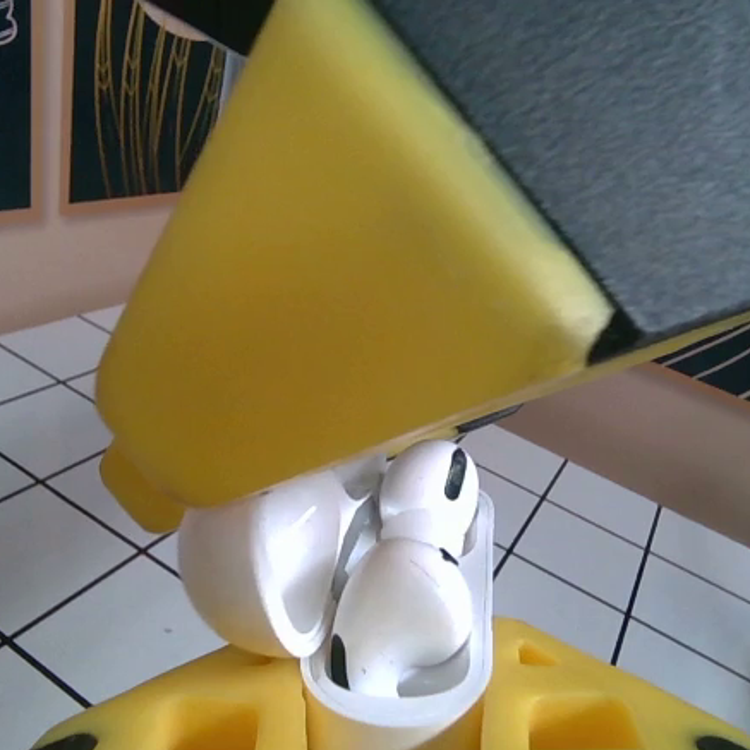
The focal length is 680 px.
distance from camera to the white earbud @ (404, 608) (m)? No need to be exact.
0.07
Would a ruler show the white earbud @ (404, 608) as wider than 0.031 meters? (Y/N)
N
